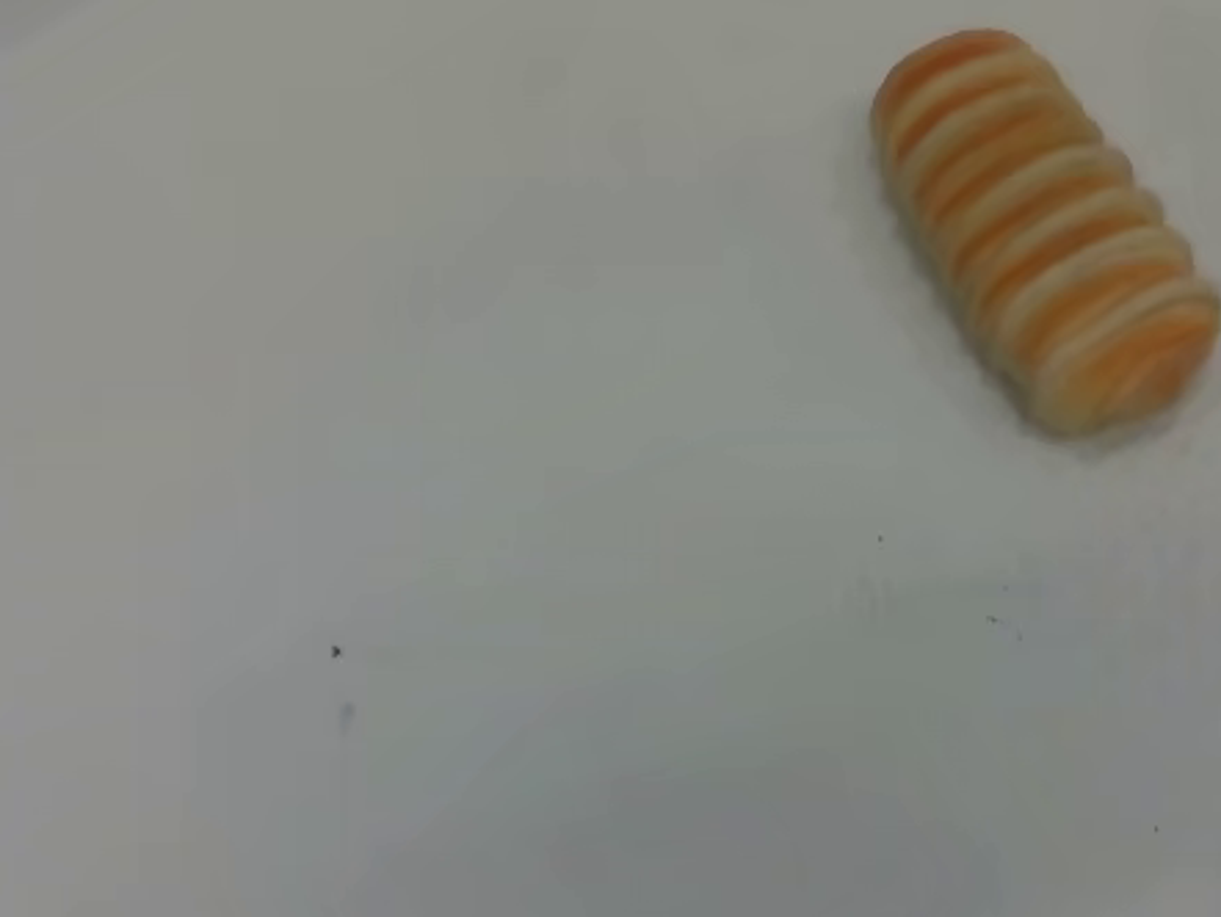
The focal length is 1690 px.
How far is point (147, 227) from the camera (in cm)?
59.5
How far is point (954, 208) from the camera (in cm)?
50.3
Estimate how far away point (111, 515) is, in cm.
53.9
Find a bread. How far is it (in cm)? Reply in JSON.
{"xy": [1048, 230], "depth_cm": 48.5}
